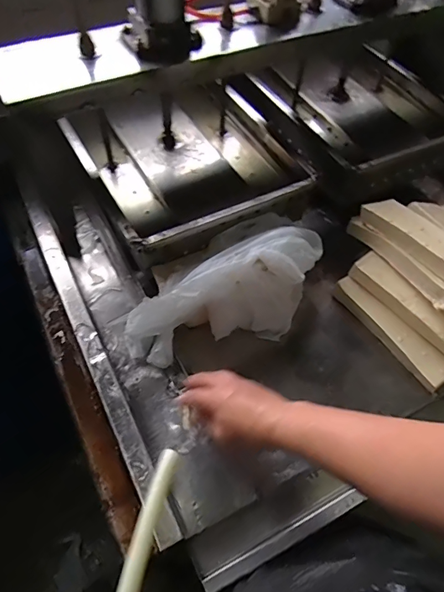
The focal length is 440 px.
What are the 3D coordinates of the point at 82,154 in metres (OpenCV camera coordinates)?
(-0.245, -0.249, 0.770)

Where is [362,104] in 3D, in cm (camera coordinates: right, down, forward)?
(31.0, -42.0, 96.2)

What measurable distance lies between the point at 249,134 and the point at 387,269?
0.385m

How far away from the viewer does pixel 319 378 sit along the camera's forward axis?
0.694 m

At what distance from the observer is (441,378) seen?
67.2cm

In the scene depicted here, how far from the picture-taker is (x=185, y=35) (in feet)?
2.210

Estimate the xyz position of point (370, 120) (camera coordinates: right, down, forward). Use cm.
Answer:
(31.2, -36.9, 92.1)

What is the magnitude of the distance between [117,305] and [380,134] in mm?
633

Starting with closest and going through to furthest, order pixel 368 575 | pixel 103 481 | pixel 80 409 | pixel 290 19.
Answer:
pixel 368 575 → pixel 103 481 → pixel 80 409 → pixel 290 19

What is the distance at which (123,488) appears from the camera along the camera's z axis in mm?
597

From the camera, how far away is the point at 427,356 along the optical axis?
0.686 metres

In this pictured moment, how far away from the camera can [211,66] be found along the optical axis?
702mm

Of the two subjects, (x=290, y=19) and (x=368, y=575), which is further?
(x=290, y=19)

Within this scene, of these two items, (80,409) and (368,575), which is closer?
(368,575)

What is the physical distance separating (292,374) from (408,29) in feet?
2.617

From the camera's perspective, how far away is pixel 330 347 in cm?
71.8

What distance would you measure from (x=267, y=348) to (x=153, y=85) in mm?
450

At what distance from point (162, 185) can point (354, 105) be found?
1.589ft

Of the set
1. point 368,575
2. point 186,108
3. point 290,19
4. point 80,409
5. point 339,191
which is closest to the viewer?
point 368,575

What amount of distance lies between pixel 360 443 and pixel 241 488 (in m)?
0.238

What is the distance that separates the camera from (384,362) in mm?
719

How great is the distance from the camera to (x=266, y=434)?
0.506 metres

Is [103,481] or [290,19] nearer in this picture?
[103,481]
